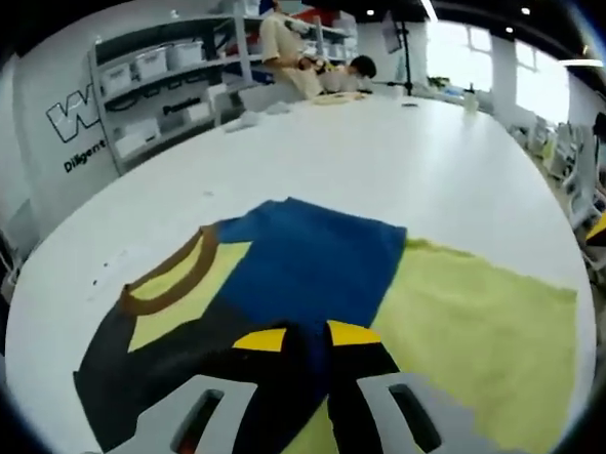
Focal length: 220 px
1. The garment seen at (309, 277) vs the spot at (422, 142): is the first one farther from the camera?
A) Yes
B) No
B)
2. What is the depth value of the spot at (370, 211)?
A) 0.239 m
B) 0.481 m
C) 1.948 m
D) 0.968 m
A)
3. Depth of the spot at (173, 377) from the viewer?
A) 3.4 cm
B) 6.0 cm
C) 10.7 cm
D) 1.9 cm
C)
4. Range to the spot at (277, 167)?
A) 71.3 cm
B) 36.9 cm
B)
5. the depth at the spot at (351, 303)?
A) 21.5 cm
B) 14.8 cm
B)
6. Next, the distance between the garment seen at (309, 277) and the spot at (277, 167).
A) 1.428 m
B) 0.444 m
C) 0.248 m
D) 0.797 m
C)
